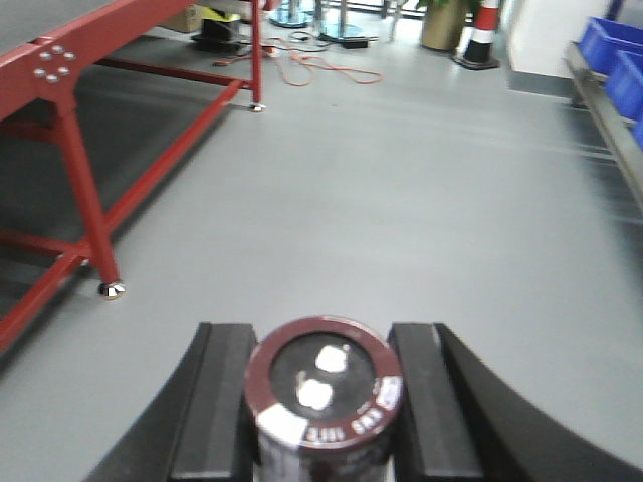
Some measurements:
the spot at (352, 33) vs the spot at (408, 243), which is further away spot at (352, 33)
The spot at (37, 219) and the cylindrical capacitor at (323, 387): which of them is farther from the lens? spot at (37, 219)
Camera-to-spot at (455, 86) range? Give it in cm. Digits only. 301
